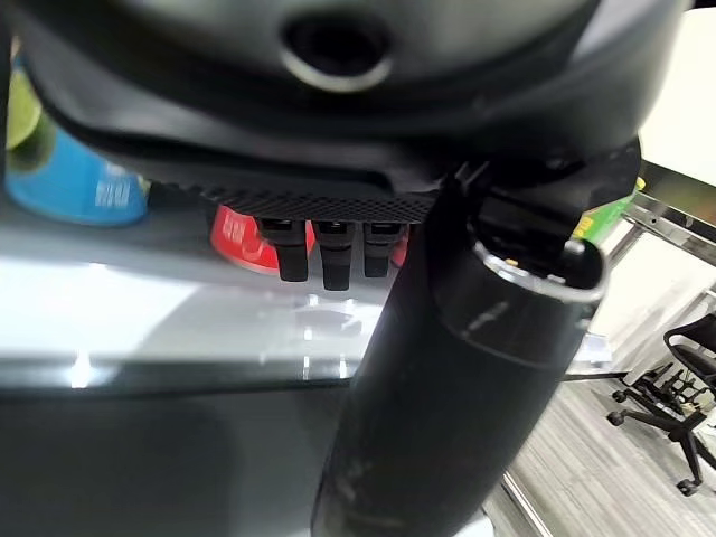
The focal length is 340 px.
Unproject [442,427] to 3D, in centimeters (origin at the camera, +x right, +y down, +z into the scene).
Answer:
(1.3, 2.8, 6.4)

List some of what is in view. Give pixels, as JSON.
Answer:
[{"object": "red can", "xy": [237, 241]}]

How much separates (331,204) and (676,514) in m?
1.753

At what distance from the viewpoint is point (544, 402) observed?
0.063 metres

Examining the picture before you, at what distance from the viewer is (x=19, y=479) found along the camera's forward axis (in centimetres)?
13.3

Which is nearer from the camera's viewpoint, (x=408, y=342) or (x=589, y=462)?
(x=408, y=342)

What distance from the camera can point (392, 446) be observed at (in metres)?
0.070

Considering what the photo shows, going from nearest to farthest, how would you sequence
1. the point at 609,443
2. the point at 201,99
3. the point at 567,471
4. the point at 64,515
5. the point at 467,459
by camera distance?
the point at 201,99, the point at 467,459, the point at 64,515, the point at 567,471, the point at 609,443

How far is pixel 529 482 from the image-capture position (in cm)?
98.1

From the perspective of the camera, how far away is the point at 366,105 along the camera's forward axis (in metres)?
0.047

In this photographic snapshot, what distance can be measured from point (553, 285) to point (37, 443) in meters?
0.209

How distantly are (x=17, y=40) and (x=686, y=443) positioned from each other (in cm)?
212.9

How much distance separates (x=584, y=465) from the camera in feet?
3.831

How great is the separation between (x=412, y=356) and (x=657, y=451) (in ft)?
6.693

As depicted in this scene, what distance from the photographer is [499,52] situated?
0.042 meters

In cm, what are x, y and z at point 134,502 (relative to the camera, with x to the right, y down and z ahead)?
(-10.5, 9.8, 14.9)

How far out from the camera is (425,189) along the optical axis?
0.209 ft

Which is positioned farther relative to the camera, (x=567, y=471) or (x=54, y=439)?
(x=567, y=471)
